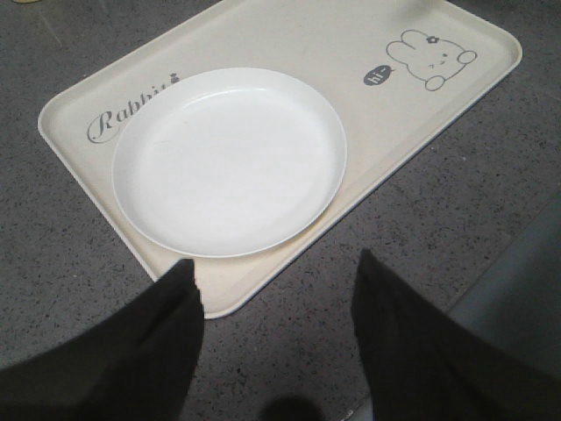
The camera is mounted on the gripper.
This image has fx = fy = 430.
Q1. What's the distance between the bench near (x=456, y=210) and the point at (x=493, y=229)? Report lengths in cm. Reply in plain English.
A1. Roughly 2.7 centimeters in a straight line.

Q2. Looking at this photo, what's the depth of the bench near (x=456, y=210)? Report lengths in cm. Reply in plain English.
A2. Roughly 32.0 centimeters from the viewpoint.

Q3. What's the depth of the point at (x=452, y=304) in this frame? Report lengths in cm. Reply in plain English.
A3. The camera is 28.4 centimeters from the point at (x=452, y=304).

Q4. Camera distance of the point at (x=102, y=31)? Report lengths in cm. Reply in plain English.
A4. Around 46.4 centimeters.

Q5. From the camera, how far is the point at (x=493, y=229)? Report lengths in cm. Reply in plain English.
A5. About 31.1 centimeters.

Q6. For the point at (x=3, y=181) and the point at (x=490, y=351), which is farther from the camera? Reply in plain English.
A6. It's the point at (x=3, y=181).

Q7. what is distance between the point at (x=452, y=304) and the point at (x=401, y=53)
Report lengths in cm. Reply in plain English.
A7. Around 24.2 centimeters, point to point.

Q8. How far does the camera sit from the point at (x=545, y=161)? Report lengths in cm. Reply in plain English.
A8. The camera is 33.8 centimeters from the point at (x=545, y=161).

